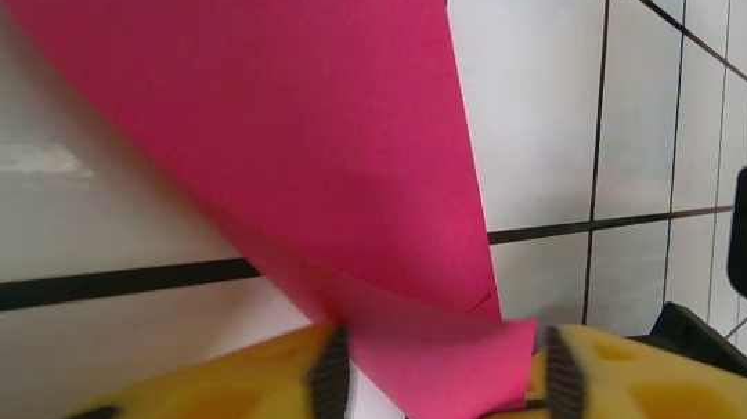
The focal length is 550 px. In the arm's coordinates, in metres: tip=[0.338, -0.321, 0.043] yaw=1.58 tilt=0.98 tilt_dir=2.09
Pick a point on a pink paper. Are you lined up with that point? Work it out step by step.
Pink paper: pixel (284, 80)
Where the gripper would land if it went straight down: (358, 320)
Gap right in the picture ≈ -0.010 m
Gap up in the picture ≈ 0.047 m
Picture right, in the arm's axes = (cos(yaw), sin(yaw)) = (cos(1.58), sin(1.58)) = (-0.009, 1.000)
Picture up, in the arm's axes = (-sin(yaw), cos(yaw)) = (-1.000, -0.009)
Move = gap right × picture right + gap up × picture up = -0.010 × (-0.009, 1.000) + 0.047 × (-1.000, -0.009) = (-0.047, -0.010) m
Goal = tip + move = (0.338, -0.321) + (-0.047, -0.010) = (0.291, -0.331) m
Distance to move = √((-0.047)² + (-0.010)²) = 0.048 m
Lined up (within 0.02 m)? 0.048 ≥ 0.02, so no
